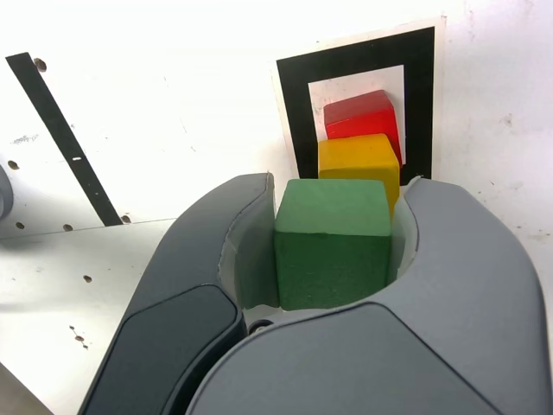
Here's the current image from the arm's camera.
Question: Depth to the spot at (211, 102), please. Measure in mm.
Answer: 240 millimeters

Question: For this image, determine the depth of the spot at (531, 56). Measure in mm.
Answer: 203 millimeters

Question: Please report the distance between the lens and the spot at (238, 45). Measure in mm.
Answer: 218 millimeters

